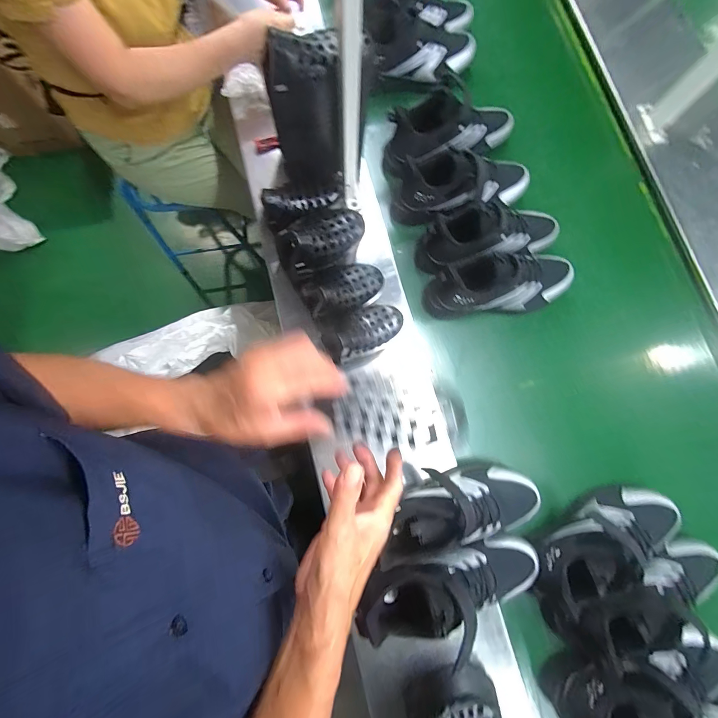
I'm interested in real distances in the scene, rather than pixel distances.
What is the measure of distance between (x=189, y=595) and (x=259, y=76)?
2.826ft

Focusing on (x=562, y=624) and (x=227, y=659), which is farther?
(x=562, y=624)

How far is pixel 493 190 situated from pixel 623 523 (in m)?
0.604

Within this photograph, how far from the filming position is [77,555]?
7.33 inches

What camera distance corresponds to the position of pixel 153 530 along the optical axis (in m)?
0.233

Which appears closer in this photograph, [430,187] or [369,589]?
[369,589]

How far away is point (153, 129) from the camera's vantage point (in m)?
0.736

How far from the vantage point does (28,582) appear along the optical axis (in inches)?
6.41

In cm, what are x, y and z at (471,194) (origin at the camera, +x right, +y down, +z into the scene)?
(20.5, -29.9, 61.5)

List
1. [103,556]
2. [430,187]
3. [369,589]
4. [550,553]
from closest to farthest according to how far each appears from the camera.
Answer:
[103,556], [369,589], [550,553], [430,187]

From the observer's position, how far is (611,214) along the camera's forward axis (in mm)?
690

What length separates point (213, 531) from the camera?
11.57 inches

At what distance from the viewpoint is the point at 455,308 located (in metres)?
0.607

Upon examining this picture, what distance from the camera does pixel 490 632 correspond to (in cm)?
52.1

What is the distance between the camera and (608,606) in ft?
1.572

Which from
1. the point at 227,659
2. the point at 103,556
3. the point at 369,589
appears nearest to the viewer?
the point at 103,556

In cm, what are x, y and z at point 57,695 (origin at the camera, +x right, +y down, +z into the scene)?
(-13.2, 14.7, 14.9)

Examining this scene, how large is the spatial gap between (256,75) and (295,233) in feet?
1.478

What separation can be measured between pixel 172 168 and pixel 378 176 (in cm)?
49.5

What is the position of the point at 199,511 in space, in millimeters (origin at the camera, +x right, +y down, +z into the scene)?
(-138, 132, 293)

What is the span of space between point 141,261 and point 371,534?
1688 mm

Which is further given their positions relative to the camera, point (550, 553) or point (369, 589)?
point (550, 553)
